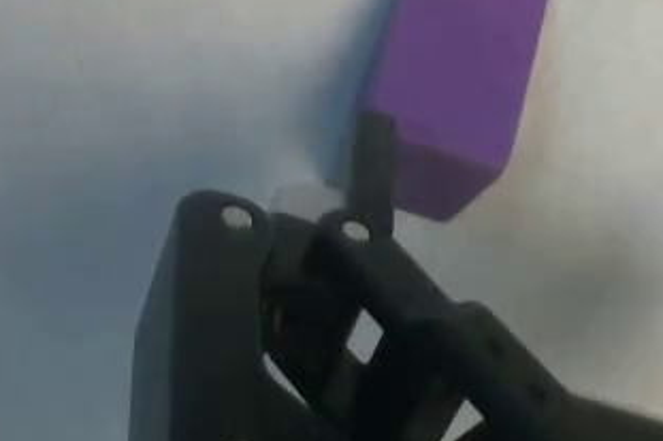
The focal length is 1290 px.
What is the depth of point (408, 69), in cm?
24.8
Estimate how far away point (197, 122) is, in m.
0.28
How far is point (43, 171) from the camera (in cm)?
28.3
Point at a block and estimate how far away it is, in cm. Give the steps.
Location: (459, 43)
Edge pixels: (379, 56), (524, 100)
Size in the image = sqrt((524 - 379)^2 + (100 - 56)^2) = 152 px
Physical size: about 2.9 cm
Distance from the camera = focal length * physical size / size in the image = 1290 * 2.9 / 152 = 24.6 cm
